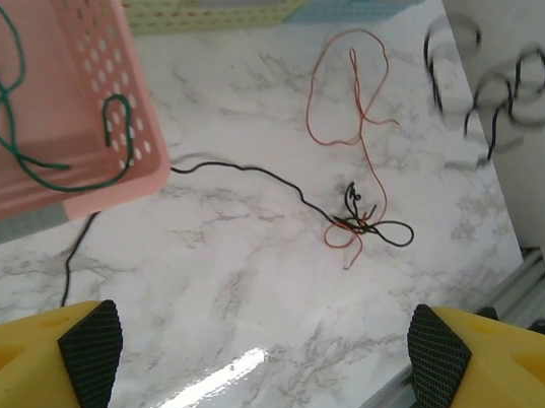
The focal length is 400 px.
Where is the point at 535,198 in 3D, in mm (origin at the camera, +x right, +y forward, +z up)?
(447, 679, 9)

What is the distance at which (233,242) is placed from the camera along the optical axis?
13.63 inches

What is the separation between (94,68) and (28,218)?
0.420ft

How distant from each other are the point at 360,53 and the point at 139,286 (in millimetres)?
384

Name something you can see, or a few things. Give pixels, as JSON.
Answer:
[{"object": "dark green wire", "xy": [6, 90]}]

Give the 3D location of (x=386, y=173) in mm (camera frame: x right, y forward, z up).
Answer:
(138, 485, 38)

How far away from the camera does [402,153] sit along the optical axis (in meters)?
0.510

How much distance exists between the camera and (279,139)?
39.5cm

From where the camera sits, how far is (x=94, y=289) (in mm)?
274

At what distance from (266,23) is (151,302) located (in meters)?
0.288

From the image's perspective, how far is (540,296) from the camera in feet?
2.183

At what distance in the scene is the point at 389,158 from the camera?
492mm

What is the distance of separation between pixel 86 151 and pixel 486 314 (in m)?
0.533

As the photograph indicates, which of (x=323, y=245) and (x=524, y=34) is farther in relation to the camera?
(x=524, y=34)

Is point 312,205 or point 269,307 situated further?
point 312,205

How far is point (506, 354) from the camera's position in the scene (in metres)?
0.070

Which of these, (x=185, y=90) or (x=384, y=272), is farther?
(x=384, y=272)

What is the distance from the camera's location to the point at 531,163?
26.32 inches
